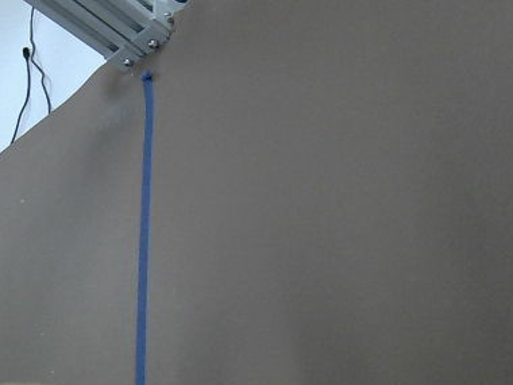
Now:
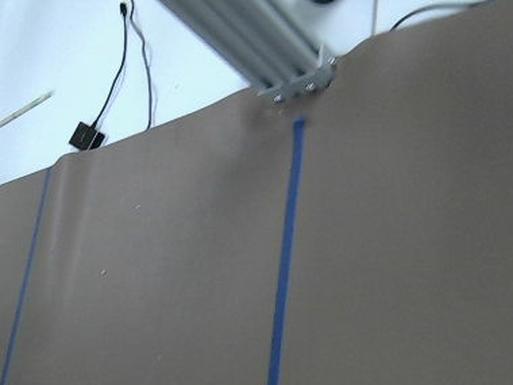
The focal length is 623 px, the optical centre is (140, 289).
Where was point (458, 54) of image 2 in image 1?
out of view
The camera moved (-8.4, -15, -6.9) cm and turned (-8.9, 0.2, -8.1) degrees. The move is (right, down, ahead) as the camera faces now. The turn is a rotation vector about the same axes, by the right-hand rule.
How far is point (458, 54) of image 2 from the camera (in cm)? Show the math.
Same point in image 1: out of view, so can't triangulate
Depth by eye ≈ 49.6 cm
